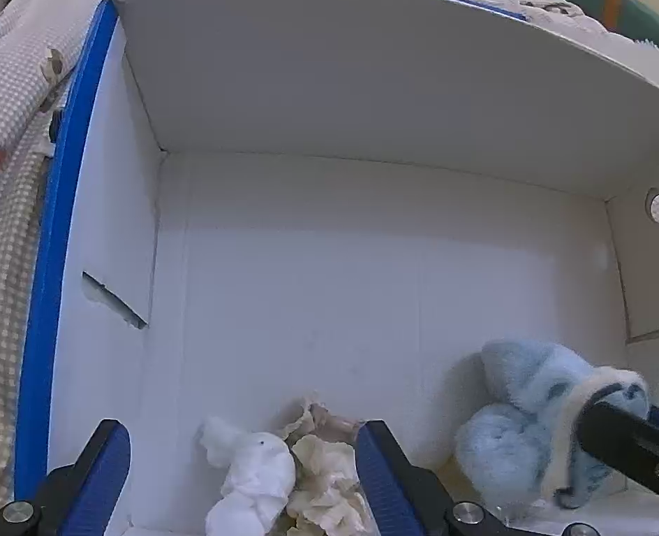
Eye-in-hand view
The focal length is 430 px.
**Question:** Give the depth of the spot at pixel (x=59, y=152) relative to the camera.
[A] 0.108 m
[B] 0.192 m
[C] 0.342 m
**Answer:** A

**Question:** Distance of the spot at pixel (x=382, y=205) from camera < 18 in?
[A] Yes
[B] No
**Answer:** A

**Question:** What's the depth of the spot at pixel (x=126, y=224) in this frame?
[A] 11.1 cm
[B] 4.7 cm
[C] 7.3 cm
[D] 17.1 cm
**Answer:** D

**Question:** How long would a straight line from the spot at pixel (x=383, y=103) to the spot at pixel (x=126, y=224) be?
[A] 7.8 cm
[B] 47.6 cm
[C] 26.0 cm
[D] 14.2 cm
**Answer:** D

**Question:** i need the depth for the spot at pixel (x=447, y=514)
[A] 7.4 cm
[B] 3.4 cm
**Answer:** A

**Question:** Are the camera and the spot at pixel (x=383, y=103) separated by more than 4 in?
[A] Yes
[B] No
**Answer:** A

